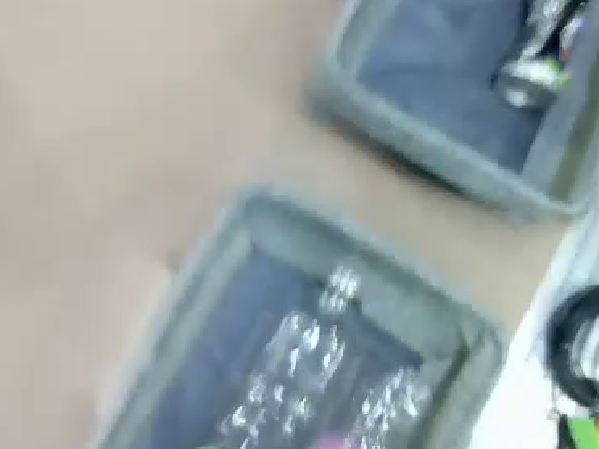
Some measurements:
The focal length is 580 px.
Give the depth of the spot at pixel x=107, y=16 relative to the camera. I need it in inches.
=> 18.1 in from the camera.
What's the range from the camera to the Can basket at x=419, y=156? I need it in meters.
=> 0.418 m or so.
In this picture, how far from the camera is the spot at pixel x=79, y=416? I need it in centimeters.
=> 41.5 cm from the camera.
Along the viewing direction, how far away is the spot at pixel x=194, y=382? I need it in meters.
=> Looks like 0.423 m.
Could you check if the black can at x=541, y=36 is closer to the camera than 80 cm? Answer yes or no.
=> yes
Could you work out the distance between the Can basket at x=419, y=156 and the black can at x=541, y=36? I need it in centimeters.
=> Looks like 16.3 cm.
